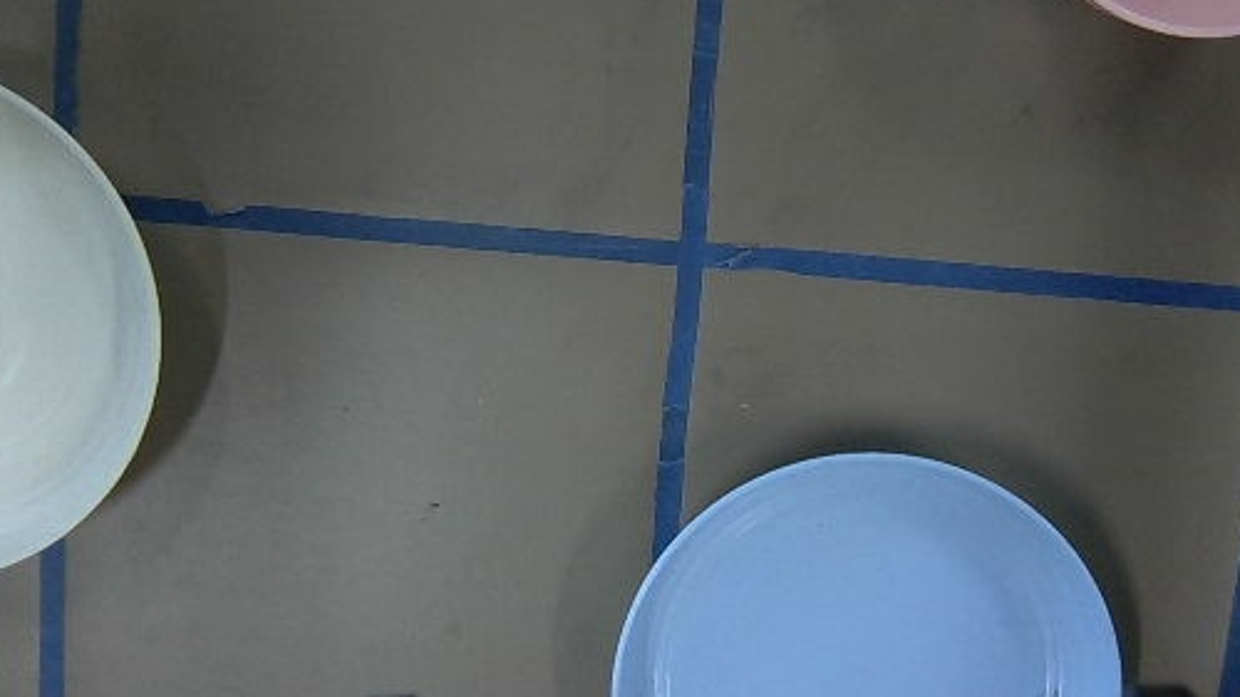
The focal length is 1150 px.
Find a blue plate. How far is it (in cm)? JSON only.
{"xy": [866, 680], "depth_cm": 47.3}
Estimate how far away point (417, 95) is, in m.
0.45
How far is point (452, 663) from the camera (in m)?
0.48
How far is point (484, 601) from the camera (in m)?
0.47
